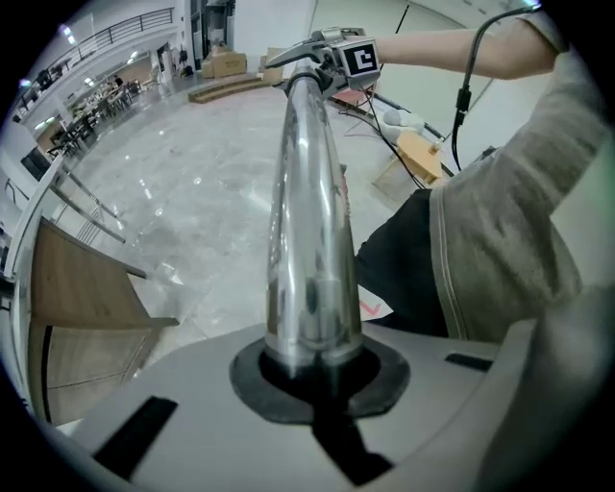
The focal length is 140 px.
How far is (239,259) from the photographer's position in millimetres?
819

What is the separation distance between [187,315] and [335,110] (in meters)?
3.467

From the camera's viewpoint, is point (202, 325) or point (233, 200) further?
point (233, 200)

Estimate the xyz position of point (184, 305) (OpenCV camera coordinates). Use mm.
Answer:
(-722, 351, 644)

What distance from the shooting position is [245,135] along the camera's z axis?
134.3 centimetres

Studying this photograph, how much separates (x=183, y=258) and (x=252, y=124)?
1775 millimetres

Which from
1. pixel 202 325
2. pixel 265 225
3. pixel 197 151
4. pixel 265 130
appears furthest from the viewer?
pixel 265 130

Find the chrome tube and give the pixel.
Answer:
[307, 222]

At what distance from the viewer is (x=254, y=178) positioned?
1091 millimetres

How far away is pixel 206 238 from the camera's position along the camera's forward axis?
0.828 meters

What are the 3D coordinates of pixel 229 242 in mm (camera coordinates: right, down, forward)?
(-516, -10, 849)

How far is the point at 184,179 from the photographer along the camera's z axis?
977 millimetres

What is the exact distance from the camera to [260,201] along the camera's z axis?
3.304 feet

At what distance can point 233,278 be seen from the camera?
769 mm

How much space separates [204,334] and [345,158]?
1902 millimetres

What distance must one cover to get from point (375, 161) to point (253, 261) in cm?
170.0

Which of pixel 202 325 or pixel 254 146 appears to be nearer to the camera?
pixel 202 325

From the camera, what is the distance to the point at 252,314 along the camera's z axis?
0.705 metres
